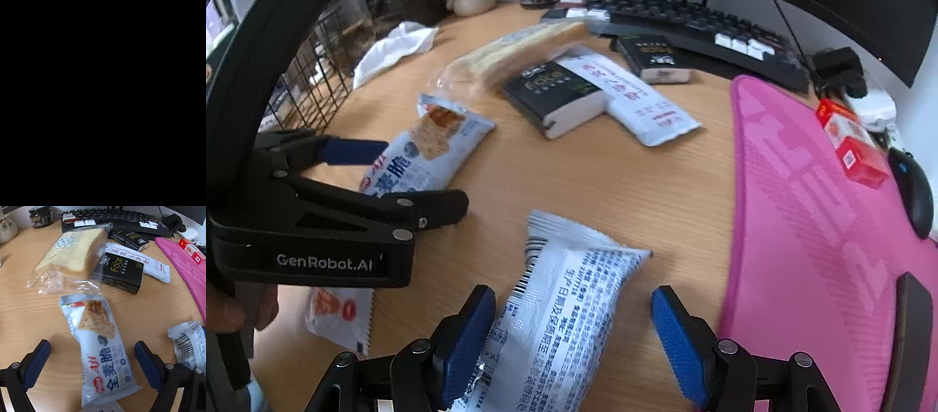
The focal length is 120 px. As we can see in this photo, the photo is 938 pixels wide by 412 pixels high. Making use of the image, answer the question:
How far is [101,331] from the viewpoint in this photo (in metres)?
0.096

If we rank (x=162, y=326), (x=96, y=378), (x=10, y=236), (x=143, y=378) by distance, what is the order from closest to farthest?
(x=96, y=378)
(x=143, y=378)
(x=162, y=326)
(x=10, y=236)

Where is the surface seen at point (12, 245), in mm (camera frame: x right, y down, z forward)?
(-219, -160, 193)

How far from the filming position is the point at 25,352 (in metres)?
0.103

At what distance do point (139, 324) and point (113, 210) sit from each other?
31.2 centimetres

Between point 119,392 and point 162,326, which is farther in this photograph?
point 162,326

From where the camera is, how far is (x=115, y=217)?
22.4 cm

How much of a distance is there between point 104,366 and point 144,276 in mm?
143

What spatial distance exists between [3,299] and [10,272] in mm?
59

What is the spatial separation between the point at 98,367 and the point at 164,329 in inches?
3.90

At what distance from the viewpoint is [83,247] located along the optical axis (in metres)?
0.144

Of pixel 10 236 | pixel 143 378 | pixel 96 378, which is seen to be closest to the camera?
pixel 96 378

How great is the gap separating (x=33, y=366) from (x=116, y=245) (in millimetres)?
209

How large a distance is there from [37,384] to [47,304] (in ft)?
0.316

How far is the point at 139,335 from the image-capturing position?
128 mm

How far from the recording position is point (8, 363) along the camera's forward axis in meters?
0.092

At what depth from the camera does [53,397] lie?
86mm

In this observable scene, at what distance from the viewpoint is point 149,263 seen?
0.172 meters

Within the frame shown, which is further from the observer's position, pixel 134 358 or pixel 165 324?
pixel 165 324

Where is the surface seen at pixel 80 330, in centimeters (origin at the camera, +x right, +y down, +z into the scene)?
(-1.8, 1.8, 9.5)

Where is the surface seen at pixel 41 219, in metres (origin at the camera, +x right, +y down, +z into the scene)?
(-0.155, -0.238, 0.210)

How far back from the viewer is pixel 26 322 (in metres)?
0.119
